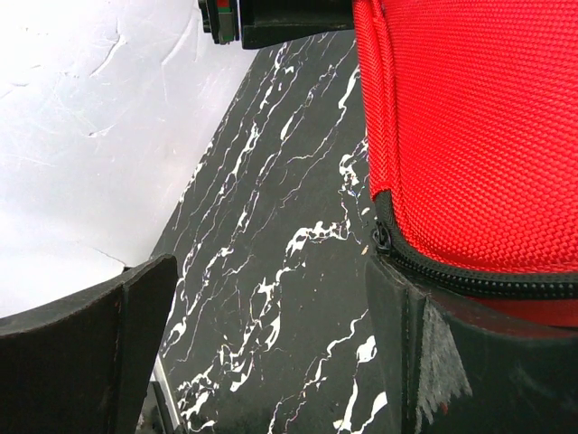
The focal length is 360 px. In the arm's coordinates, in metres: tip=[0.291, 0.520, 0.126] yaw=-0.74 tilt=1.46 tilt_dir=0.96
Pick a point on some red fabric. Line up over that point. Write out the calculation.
Red fabric: at (470, 81)
Where the gripper would land: (398, 306)
Offset right in the image ≈ 0.090 m
Offset up in the image ≈ 0.039 m
Image right, in the arm's axes = (cos(yaw), sin(yaw)) = (cos(-0.74), sin(-0.74)) = (0.738, -0.674)
Image up, in the arm's axes = (-sin(yaw), cos(yaw)) = (0.674, 0.738)
Move = offset right × image right + offset up × image up = 0.090 × (0.738, -0.674) + 0.039 × (0.674, 0.738) = (0.093, -0.032) m
Goal = tip + move = (0.291, 0.520) + (0.093, -0.032) = (0.384, 0.488) m
Distance to move = √(0.093² + (-0.032)²) = 0.098 m
Lined up before the move (within 0.02 m)? 0.098 ≥ 0.02, so no
